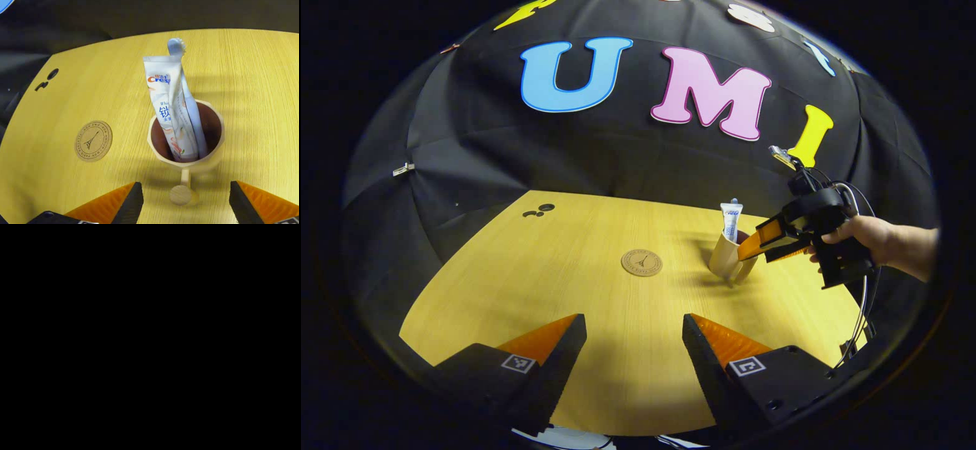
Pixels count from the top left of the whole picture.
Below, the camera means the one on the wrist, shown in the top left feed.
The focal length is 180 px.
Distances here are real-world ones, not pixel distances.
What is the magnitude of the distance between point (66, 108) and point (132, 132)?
0.221 metres

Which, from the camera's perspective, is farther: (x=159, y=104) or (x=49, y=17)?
(x=49, y=17)

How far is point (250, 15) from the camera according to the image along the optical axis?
0.288 m

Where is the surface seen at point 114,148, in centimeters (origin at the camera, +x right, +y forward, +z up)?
(-6.3, 30.1, -7.2)

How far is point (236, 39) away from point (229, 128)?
262 millimetres

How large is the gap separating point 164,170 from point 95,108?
8.56 inches

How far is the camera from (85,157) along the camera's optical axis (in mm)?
313

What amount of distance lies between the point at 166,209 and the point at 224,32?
44.9 cm

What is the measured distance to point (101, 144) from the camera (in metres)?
0.313

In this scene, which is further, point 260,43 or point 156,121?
point 260,43

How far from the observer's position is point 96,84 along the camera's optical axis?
41.5cm

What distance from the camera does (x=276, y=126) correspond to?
213 millimetres

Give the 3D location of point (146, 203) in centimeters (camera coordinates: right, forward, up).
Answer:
(-1.1, 22.8, -15.4)

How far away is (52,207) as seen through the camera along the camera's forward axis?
0.912 feet

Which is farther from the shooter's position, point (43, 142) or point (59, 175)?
point (43, 142)

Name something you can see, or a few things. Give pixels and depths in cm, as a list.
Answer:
- round brown coaster (93,141): 32.5 cm
- wooden desktop (296,126): 19.8 cm
- white toothpaste tube (168,105): 16.1 cm
- beige cup (213,152): 14.3 cm
- toothbrush (190,110): 16.9 cm

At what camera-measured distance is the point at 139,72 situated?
38.7 cm

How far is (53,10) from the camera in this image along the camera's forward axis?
1.117ft
